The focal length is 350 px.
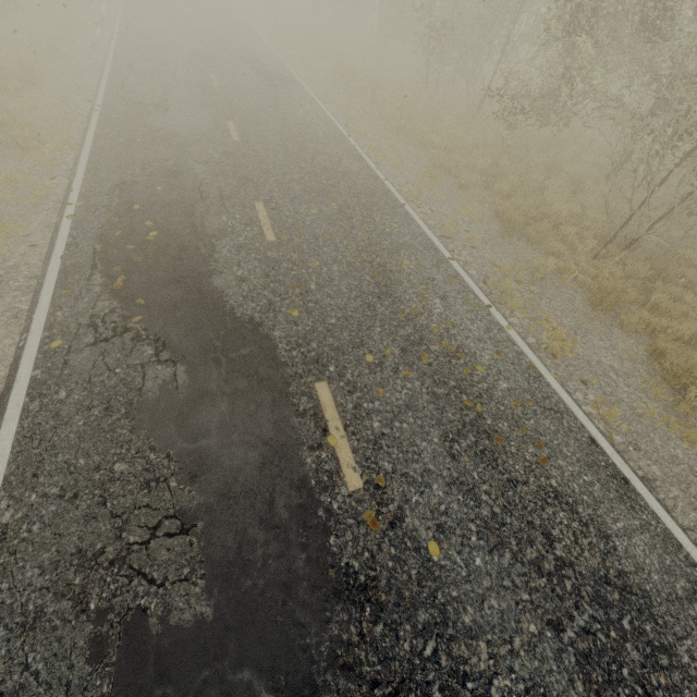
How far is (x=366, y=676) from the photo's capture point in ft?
9.66

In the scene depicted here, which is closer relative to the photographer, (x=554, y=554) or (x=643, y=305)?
(x=554, y=554)

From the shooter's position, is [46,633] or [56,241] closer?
[46,633]

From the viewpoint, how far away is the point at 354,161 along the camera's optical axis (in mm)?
10078

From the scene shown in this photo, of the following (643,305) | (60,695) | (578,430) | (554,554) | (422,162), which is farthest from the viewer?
(422,162)

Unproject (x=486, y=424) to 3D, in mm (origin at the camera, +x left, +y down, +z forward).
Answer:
(-1885, 1036, 4770)

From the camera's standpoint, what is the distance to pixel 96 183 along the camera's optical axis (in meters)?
7.62

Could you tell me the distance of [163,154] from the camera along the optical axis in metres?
8.77

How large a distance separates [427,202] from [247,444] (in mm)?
8068

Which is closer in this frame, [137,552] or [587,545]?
[137,552]

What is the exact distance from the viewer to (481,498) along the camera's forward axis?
4.07 metres

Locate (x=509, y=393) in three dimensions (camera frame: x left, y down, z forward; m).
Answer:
(-2.40, 0.67, 5.20)

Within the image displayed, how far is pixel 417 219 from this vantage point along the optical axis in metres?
8.41

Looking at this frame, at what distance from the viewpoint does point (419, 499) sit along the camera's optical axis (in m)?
3.96

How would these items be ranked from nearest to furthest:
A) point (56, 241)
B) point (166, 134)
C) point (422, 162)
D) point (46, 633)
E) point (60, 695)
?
point (60, 695) < point (46, 633) < point (56, 241) < point (166, 134) < point (422, 162)

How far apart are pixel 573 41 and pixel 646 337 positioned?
706 centimetres

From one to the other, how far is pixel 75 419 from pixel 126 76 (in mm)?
14118

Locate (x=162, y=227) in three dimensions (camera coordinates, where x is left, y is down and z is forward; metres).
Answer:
(3.61, -2.36, 6.77)

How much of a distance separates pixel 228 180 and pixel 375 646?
8.93 m

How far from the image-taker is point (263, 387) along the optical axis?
4668mm

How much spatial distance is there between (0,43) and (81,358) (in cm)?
1822

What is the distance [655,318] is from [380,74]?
1704 cm

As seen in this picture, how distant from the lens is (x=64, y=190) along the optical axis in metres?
7.54
